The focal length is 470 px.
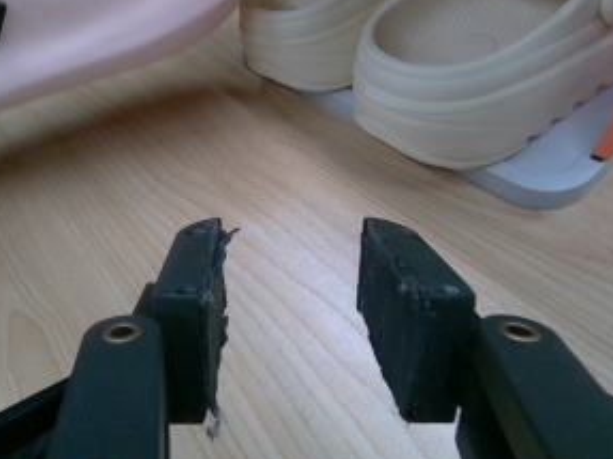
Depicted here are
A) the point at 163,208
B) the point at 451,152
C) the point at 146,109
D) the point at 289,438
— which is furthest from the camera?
the point at 146,109

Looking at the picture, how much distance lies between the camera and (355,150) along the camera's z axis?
264 millimetres

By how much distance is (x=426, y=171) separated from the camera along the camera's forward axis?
24.7 centimetres

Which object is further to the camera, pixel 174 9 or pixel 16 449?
pixel 174 9

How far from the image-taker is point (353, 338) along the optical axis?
0.198 m

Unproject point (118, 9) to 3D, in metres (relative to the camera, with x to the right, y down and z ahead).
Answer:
(-0.093, -0.109, 0.220)

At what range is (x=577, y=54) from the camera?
20.5cm

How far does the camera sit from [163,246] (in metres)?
0.246

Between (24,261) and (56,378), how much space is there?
8.6 centimetres

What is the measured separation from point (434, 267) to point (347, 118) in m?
0.211

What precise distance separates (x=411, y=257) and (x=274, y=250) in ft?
0.491

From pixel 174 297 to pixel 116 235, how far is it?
0.674 feet

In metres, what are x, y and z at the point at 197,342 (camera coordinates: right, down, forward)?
(-0.017, 0.018, 0.073)

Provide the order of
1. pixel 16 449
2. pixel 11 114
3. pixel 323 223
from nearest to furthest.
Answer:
pixel 16 449 < pixel 323 223 < pixel 11 114

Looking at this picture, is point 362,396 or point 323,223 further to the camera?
point 323,223

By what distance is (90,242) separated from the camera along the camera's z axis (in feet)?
0.843

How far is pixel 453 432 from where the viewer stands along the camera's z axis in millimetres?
171

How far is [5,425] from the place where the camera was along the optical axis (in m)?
0.058

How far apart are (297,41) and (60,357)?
20.3 cm

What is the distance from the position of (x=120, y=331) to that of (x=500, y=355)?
5.6 cm

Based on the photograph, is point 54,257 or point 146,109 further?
point 146,109

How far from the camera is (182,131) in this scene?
0.993ft

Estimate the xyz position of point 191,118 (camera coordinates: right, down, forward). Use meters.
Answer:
(-0.078, -0.075, 0.308)
